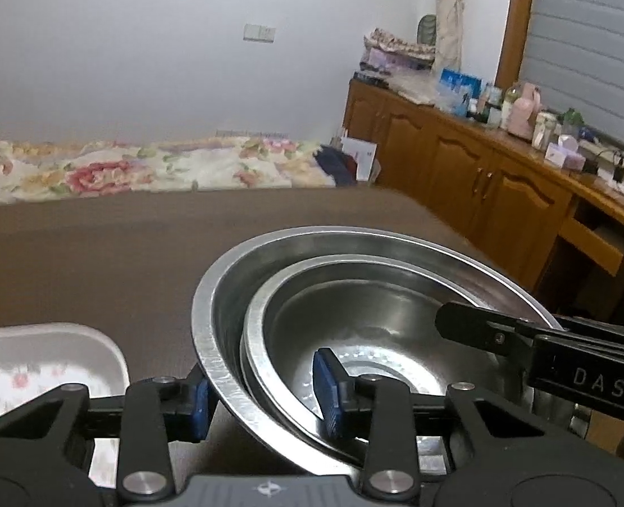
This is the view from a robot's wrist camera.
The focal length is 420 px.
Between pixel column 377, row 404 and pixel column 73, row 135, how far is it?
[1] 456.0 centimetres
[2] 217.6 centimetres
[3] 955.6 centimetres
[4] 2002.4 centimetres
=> [2] 217.6 centimetres
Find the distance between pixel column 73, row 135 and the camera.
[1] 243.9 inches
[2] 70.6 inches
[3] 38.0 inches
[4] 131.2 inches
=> [2] 70.6 inches
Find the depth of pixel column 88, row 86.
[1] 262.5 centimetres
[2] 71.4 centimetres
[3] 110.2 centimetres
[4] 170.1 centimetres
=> [4] 170.1 centimetres
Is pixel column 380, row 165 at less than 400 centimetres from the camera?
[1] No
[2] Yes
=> [2] Yes
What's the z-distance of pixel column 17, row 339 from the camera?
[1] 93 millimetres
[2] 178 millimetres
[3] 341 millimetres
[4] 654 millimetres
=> [2] 178 millimetres
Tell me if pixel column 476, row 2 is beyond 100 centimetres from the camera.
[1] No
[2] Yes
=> [2] Yes
